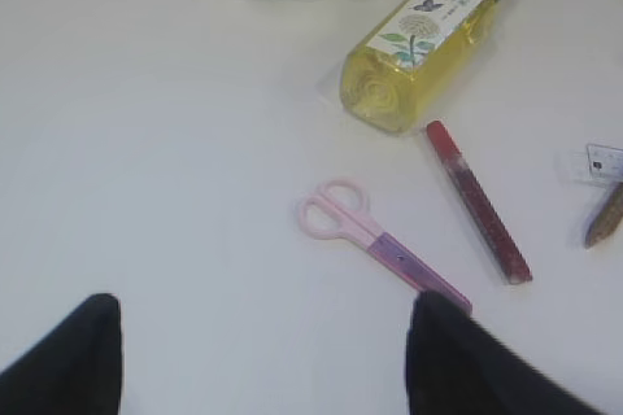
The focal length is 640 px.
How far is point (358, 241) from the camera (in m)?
0.406
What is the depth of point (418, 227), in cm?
41.7
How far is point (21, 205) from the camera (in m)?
0.418
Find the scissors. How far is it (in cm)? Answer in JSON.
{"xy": [353, 225], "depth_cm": 41.2}
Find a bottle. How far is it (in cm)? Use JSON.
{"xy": [409, 59], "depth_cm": 42.8}
